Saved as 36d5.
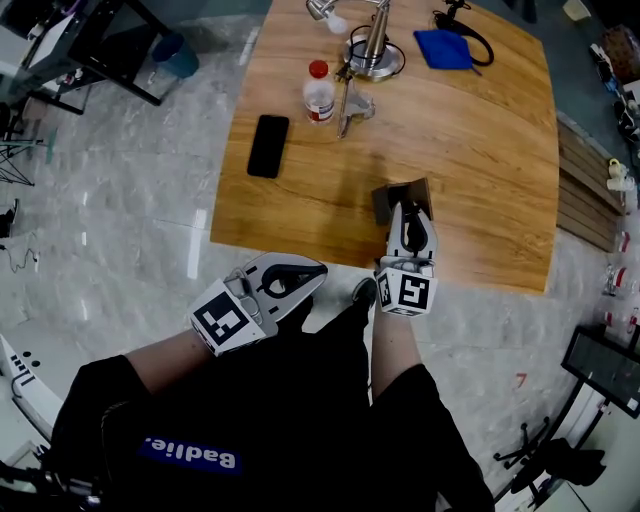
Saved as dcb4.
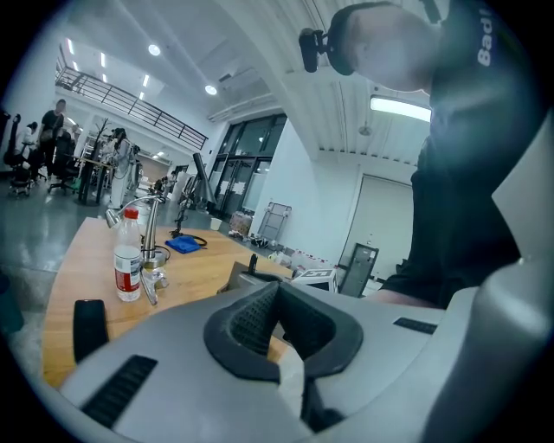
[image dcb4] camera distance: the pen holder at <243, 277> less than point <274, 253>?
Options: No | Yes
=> Yes
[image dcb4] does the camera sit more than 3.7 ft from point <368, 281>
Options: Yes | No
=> Yes
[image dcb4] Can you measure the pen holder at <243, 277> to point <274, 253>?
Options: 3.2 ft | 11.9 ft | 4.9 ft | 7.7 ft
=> 7.7 ft
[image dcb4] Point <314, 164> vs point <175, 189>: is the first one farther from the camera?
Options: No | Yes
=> No
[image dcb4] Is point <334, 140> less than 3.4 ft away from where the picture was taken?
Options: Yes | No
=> No
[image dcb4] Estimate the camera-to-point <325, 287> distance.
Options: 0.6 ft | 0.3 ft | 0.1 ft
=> 0.6 ft
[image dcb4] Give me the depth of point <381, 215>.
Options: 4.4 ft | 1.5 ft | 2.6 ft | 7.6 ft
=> 7.6 ft
